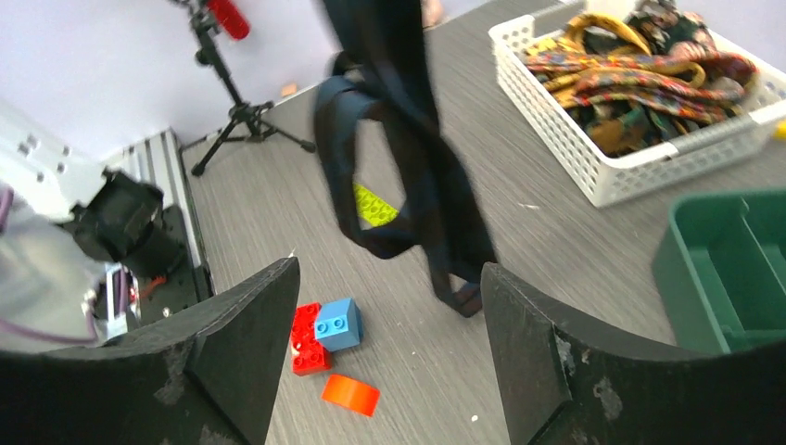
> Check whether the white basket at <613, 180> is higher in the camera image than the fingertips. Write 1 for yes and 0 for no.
1
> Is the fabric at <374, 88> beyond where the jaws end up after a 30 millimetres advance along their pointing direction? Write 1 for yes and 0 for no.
1
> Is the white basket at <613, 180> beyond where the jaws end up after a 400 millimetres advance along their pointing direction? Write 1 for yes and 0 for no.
0
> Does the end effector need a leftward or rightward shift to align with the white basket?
Right
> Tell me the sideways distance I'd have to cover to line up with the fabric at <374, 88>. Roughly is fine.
Left 6 millimetres
